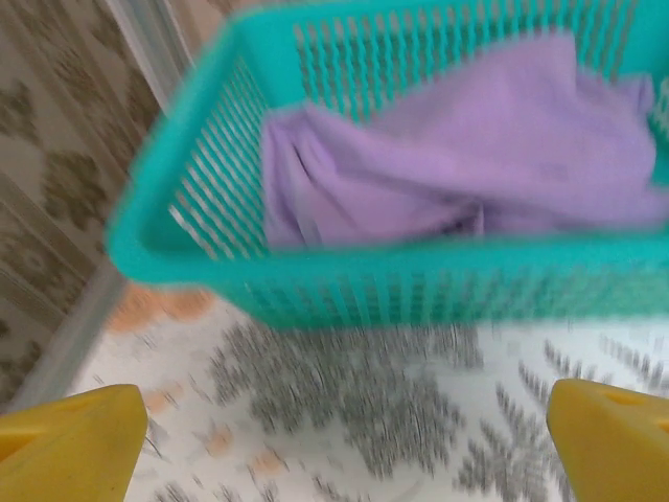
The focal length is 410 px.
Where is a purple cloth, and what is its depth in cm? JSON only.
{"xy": [518, 143], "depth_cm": 24.6}
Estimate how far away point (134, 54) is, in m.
0.408
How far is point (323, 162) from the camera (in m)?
0.259
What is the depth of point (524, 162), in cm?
23.6
